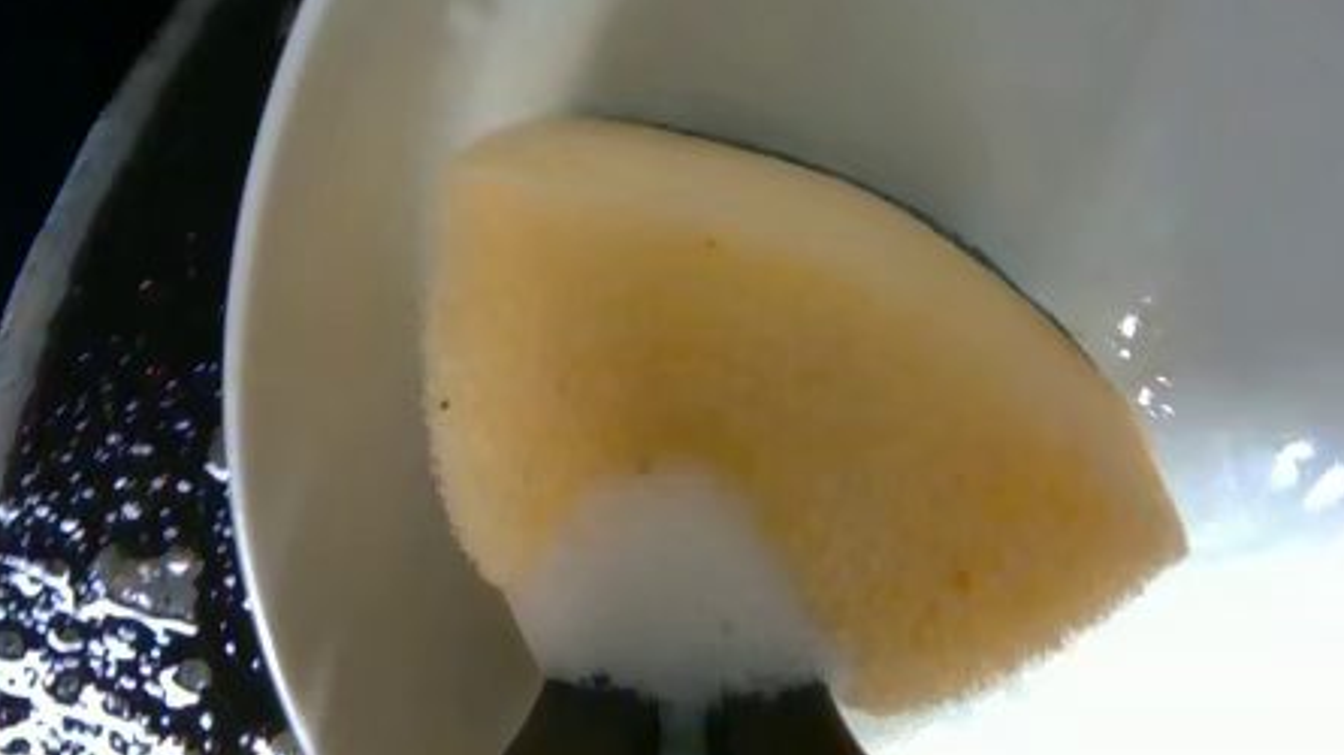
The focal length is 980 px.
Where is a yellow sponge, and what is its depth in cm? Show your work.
Pixel: (780, 424)
Edge pixels: (426, 303), (1183, 553)
Size in pixels = √((1183 − 426)² + (553 − 303)²) = 797 px
Physical size ≈ 8.6 cm
Depth = focal length × physical size / size in pixels = 980 × 8.6 / 797 = 10.6 cm
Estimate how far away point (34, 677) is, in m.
0.111
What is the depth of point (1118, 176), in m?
0.101
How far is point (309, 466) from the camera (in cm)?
10.1
